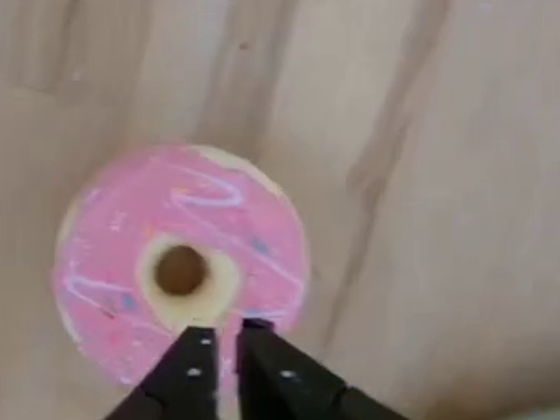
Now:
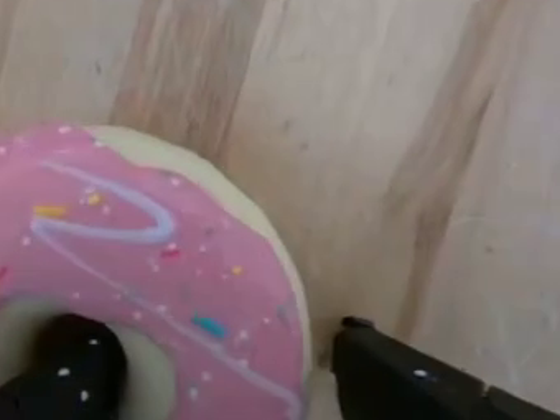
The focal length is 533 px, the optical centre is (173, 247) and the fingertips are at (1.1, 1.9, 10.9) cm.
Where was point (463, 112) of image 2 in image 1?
[393, 129]
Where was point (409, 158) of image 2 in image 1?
[362, 157]
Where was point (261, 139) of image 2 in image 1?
[280, 146]
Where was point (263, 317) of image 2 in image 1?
[286, 242]
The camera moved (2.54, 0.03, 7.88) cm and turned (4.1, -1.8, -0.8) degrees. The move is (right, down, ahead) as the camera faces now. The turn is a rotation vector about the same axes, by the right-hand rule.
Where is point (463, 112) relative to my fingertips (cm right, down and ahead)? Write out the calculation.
Same point in image 1: (393, 129)
Lens distortion: small
Corrected for the turn = (393, 129) rotated by (-4.1, 1.8, 0.8) degrees = (411, 170)
Shift in y = 170 - 112 = 58 px
Pixels from centre = 170 - 247 = -77 px
Depth = (focal length * move down - pixels from centre * move ahead) / shift = (533 * 0.03 - (-77) * 7.88) / 58 = (15.99 - (-606.76)) / 58 = 622.75 / 58 = 10.7 cm
Right of the camera = (x - centre x) * depth / focal length = (463 - 173) * 10.7 / 533 = 5.8 cm
Down from the camera = (y - centre y) * depth / focal length = (112 - 247) * 10.7 / 533 = -2.7 cm
Offset = (right, down, depth) - fingertips = (5.8, -2.7, 10.7) - (1.1, 1.9, 10.9) = (4.7, -4.6, -0.2) cm
If I closed now, would that point be between the fingertips? no
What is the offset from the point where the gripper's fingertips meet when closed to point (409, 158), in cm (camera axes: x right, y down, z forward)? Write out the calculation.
Same point in image 1: (362, 157)
Lens distortion: small
Corrected for the turn = (362, 157) rotated by (-4.1, 1.8, 0.8) degrees = (380, 198)
Shift in y = 198 - 158 = 40 px
Pixels from centre = 198 - 247 = -49 px
Depth = (focal length * move down - pixels from centre * move ahead) / shift = (533 * 0.03 - (-49) * 7.88) / 40 = (15.99 - (-386.12)) / 40 = 402.11 / 40 = 10.1 cm
Right of the camera = (x - centre x) * depth / focal length = (409 - 173) * 10.1 / 533 = 4.5 cm
Down from the camera = (y - centre y) * depth / focal length = (158 - 247) * 10.1 / 533 = -1.7 cm
Offset = (right, down, depth) - fingertips = (4.5, -1.7, 10.1) - (1.1, 1.9, 10.9) = (3.4, -3.6, -0.8) cm
If I closed now, would that point be between the fingertips? no
